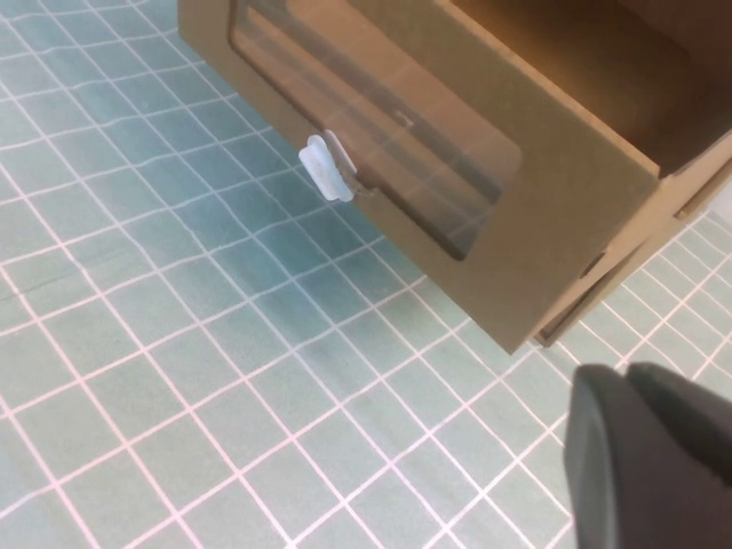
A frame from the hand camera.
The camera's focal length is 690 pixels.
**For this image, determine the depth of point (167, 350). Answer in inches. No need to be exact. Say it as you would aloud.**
Seventeen inches.

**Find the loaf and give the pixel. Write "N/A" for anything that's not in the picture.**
N/A

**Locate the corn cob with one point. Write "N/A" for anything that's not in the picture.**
N/A

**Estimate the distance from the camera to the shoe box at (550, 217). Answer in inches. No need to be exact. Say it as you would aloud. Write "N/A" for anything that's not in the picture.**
Eleven inches.

